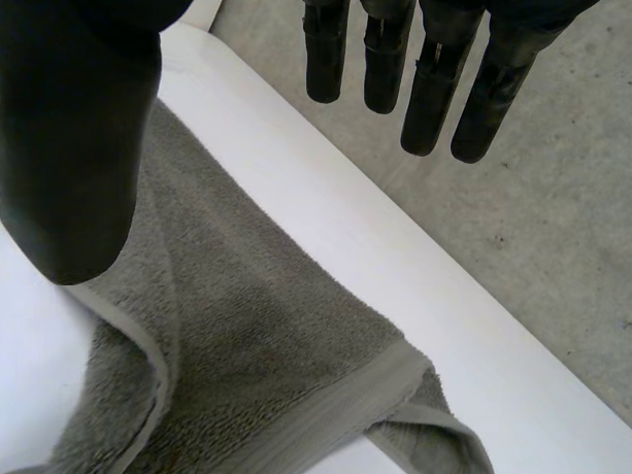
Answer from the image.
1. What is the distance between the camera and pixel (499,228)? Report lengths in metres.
Approx. 0.654 m
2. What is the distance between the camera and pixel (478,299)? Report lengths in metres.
Approx. 0.626 m
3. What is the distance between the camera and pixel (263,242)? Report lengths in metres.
Approx. 0.394 m
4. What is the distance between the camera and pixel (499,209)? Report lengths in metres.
Approx. 0.651 m
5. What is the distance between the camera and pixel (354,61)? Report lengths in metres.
Approx. 0.758 m
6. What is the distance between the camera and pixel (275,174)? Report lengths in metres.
Approx. 0.537 m
